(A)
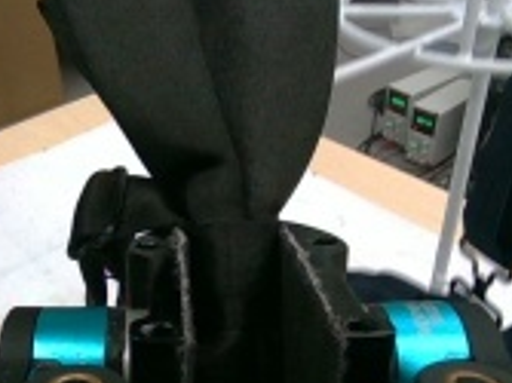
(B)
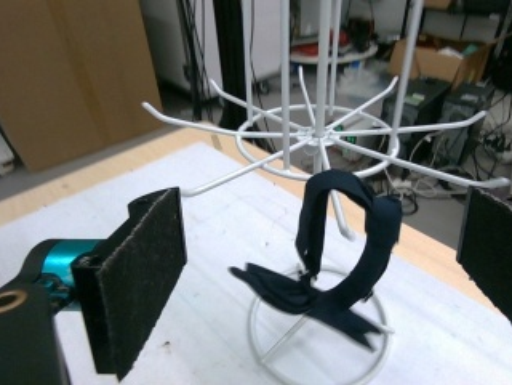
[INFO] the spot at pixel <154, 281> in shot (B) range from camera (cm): 8.4
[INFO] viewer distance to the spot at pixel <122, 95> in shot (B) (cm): 193.5
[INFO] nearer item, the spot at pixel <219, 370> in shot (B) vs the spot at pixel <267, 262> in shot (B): spot at pixel <219, 370> in shot (B)
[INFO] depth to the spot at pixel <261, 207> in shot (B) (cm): 48.3
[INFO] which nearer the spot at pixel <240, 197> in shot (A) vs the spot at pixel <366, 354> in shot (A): spot at pixel <366, 354> in shot (A)
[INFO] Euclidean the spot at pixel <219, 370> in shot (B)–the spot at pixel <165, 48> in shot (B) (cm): 229.7
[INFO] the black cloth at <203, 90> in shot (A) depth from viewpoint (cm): 11.0
